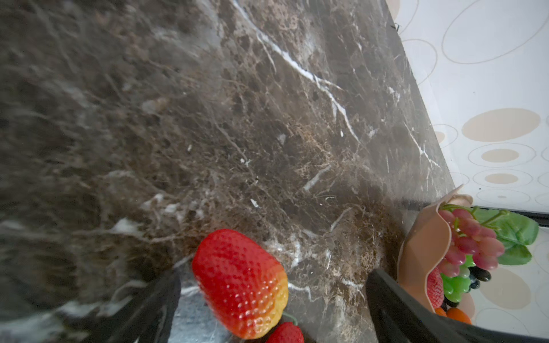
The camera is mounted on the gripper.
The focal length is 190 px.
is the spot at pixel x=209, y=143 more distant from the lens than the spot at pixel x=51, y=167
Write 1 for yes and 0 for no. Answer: 1
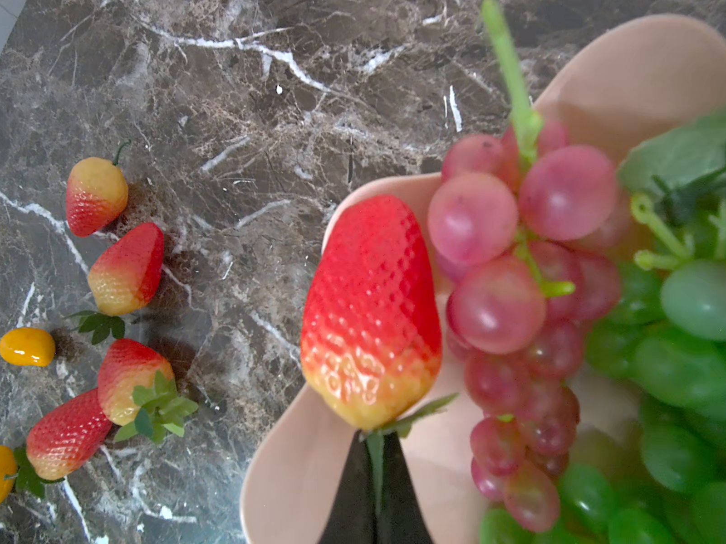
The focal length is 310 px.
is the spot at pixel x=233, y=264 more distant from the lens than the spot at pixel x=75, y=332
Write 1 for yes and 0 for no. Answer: 0
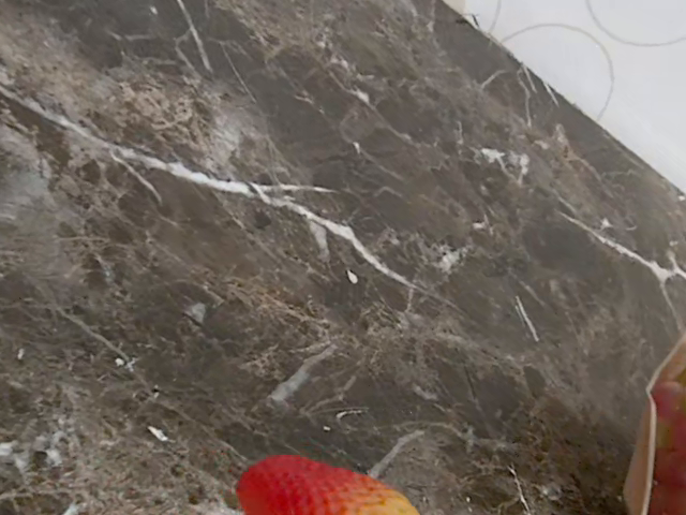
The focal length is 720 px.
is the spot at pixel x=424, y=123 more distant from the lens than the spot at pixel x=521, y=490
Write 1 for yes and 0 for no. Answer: 1
